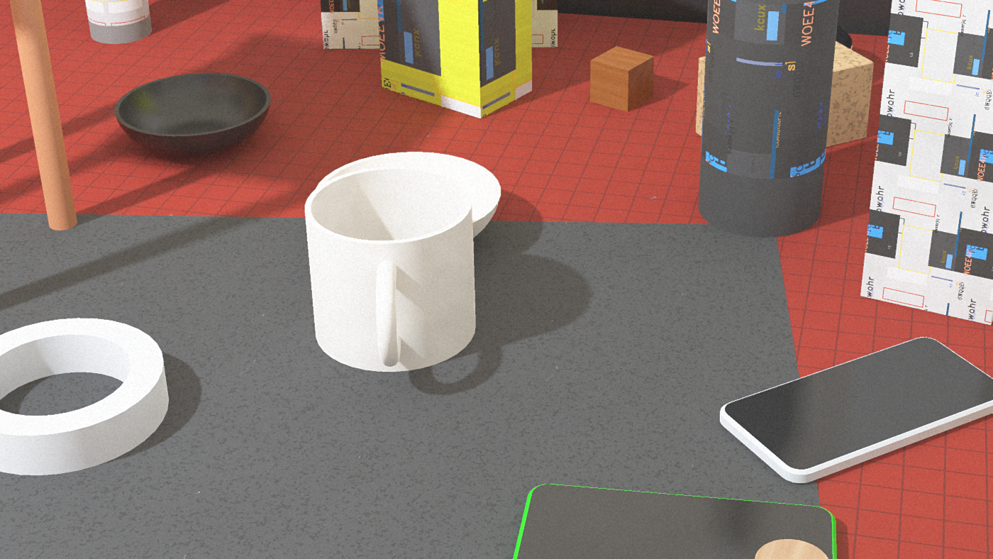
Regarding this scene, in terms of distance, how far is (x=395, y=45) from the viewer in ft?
3.894

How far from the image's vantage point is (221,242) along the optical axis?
39.89 inches

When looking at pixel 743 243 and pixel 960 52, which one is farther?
pixel 743 243

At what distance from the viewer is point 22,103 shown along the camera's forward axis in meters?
1.202

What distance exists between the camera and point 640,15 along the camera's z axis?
1.339m

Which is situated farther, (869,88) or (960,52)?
(869,88)

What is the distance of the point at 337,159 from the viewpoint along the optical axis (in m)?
1.113

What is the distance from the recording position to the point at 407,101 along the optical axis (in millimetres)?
1193

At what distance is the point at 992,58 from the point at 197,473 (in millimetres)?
453

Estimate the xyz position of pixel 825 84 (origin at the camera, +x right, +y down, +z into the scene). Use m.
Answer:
(0.194, -0.115, 0.972)

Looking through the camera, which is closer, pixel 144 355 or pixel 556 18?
pixel 144 355

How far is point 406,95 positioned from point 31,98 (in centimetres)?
30.3

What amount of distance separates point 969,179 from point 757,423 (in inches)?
7.25

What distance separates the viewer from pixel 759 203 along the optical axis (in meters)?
0.995

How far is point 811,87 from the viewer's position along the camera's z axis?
96.3 cm

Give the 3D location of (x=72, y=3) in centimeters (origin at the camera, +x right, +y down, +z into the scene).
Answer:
(-35.5, -23.2, 138.1)

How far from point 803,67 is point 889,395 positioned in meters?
0.214
